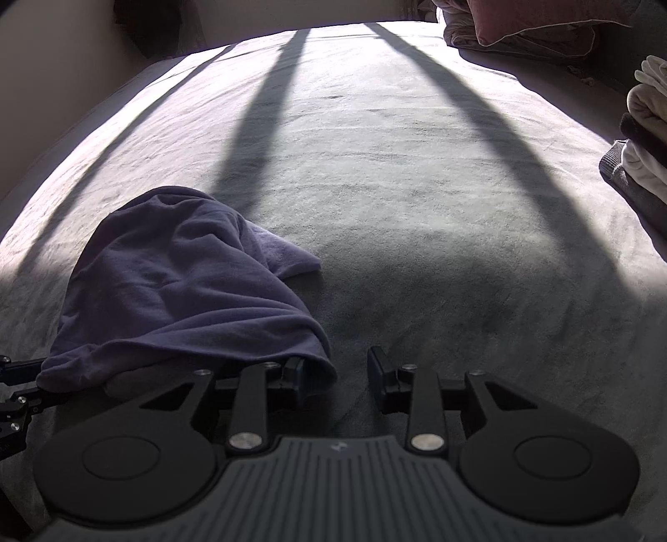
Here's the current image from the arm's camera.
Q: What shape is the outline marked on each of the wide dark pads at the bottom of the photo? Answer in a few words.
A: an oval
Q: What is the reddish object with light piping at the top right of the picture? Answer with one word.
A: Pillow
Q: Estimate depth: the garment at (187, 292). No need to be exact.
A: 15 centimetres
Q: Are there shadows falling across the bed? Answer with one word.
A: Yes
